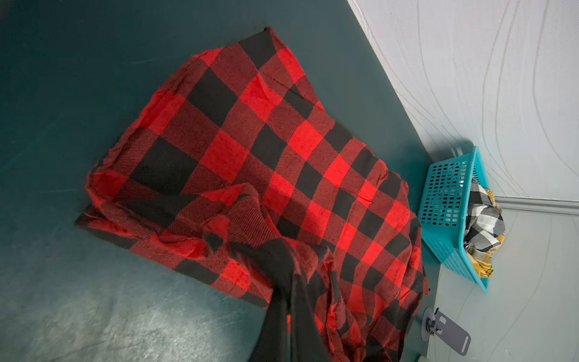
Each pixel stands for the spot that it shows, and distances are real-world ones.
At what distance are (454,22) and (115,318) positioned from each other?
21.62 inches

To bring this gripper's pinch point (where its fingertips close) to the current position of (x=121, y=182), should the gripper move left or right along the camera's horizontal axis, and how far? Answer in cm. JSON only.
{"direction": "left", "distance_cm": 13.0}

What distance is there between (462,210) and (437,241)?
9.1 cm

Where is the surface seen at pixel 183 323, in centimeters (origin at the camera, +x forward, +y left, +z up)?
(19.3, 9.9, -13.2)

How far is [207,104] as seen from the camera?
0.20 m

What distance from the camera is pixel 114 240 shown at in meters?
0.16

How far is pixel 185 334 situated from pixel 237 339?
0.200 feet

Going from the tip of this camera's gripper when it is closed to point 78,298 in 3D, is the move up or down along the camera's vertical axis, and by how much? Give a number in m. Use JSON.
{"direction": "down", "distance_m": 0.035}

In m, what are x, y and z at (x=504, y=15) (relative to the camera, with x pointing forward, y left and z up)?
(0.292, -0.315, 0.215)

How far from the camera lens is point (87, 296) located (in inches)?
6.03

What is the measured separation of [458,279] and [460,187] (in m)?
0.33

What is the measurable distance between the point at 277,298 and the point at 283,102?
219mm

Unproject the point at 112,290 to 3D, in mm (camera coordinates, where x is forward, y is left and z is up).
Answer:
(162, 139, -86)

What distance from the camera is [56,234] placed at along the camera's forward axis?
0.14m

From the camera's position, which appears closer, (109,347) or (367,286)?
(109,347)

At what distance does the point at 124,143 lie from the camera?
16.2cm

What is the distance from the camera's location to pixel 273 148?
0.817 feet

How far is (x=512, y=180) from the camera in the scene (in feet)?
1.79

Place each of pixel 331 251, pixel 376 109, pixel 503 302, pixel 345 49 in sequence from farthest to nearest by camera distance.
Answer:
pixel 503 302, pixel 376 109, pixel 345 49, pixel 331 251

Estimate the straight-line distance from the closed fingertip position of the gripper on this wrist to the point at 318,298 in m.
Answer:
0.21

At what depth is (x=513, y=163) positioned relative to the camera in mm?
499

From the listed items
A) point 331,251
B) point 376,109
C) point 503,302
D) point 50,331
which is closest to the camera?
point 50,331

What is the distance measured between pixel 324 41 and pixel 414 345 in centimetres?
69.4

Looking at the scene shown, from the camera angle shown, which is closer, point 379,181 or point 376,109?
point 379,181

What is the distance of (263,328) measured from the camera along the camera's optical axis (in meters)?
0.07

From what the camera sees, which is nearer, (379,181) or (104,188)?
(104,188)

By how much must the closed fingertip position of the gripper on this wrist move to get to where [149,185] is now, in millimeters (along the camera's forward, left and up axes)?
(78, 116, 43)
